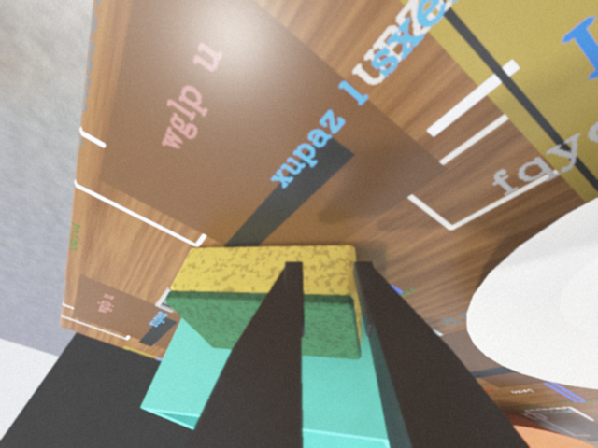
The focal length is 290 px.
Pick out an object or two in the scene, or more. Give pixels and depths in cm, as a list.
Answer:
- hex key (162, 301): 22.6 cm
- sponge (246, 277): 14.5 cm

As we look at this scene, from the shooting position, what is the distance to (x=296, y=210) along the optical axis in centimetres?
13.7

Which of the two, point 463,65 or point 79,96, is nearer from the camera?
point 463,65

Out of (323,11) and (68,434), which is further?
(68,434)

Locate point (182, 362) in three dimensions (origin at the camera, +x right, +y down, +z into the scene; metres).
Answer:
(-0.087, 0.104, 0.214)

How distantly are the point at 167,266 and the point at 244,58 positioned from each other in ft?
0.488

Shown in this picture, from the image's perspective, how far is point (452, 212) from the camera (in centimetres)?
12.4

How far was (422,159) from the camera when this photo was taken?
0.353ft

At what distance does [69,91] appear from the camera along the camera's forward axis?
0.873m

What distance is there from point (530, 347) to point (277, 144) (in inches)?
7.57

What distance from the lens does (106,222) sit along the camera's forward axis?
168 millimetres

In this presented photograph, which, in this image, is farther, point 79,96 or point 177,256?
point 79,96

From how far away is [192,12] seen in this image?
3.34 inches

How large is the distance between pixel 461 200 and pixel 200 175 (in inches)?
4.47

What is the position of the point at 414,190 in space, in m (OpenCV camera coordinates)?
(0.048, -0.014, 0.119)

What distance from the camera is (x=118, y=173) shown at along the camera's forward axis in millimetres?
137

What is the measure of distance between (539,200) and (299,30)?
11.0 centimetres

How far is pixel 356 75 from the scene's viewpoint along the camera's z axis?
0.090m
